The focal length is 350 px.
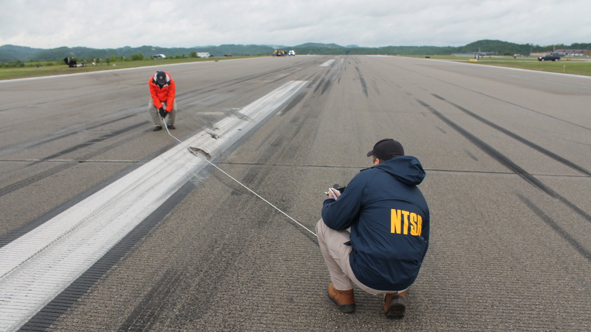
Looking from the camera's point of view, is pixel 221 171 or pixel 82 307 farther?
pixel 221 171

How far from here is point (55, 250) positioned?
3404 millimetres

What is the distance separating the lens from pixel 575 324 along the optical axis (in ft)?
8.27

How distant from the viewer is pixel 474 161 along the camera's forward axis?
6141 mm

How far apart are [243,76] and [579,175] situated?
67.9ft

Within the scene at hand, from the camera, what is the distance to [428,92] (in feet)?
50.2

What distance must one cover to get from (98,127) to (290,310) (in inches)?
312

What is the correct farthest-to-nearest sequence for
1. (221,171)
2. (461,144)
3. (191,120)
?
(191,120), (461,144), (221,171)

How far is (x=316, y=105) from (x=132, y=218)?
8.51m

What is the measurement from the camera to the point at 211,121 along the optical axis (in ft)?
30.2

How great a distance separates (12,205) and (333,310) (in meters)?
4.19

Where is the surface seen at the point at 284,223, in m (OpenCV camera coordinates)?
(-0.12, 0.64, 3.90)

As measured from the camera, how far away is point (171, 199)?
14.9ft

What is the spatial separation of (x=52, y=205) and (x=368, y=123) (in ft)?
22.4

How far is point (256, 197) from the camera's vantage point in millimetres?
4578

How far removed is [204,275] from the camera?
9.82 ft

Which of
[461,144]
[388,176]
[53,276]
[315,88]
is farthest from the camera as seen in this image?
[315,88]

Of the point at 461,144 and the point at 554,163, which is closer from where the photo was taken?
the point at 554,163

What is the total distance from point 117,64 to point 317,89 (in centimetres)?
3199

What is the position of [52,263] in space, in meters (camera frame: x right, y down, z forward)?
(-2.19, 0.88, 3.18)

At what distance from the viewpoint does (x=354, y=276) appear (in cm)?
239

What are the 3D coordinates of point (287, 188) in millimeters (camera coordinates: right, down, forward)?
(-105, 314, 4852)

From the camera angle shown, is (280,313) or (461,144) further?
(461,144)
